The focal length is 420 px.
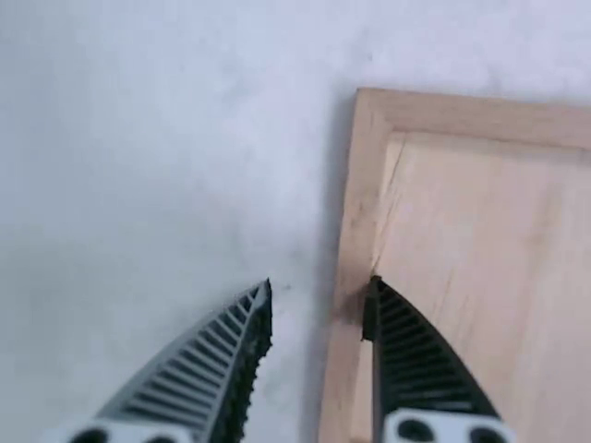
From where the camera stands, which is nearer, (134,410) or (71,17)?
(134,410)

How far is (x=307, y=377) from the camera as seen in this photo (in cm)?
13.4

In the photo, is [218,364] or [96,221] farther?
[96,221]

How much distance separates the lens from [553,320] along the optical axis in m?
0.13

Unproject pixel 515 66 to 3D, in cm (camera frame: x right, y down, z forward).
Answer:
(5.7, -4.0, 10.8)

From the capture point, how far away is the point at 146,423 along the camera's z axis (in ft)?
0.25

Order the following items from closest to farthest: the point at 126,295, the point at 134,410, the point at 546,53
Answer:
the point at 134,410, the point at 546,53, the point at 126,295

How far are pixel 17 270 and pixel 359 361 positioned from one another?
0.363 feet

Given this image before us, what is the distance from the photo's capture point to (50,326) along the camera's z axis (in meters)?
0.13

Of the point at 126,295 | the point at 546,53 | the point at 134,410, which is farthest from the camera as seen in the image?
the point at 126,295

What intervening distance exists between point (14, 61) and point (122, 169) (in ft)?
0.13

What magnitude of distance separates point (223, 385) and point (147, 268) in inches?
2.10

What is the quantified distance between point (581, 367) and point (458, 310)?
4.4cm

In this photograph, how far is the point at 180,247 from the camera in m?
0.12

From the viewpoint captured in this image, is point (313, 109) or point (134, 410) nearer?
point (134, 410)

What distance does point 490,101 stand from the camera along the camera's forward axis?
111 mm

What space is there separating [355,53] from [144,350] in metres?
0.11

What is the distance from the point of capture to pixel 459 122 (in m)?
0.11

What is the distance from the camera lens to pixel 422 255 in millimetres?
125

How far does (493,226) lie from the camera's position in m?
0.12

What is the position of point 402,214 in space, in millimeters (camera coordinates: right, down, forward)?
(31, -2, 122)

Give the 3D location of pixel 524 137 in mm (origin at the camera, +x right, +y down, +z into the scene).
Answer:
(62, -23, 114)
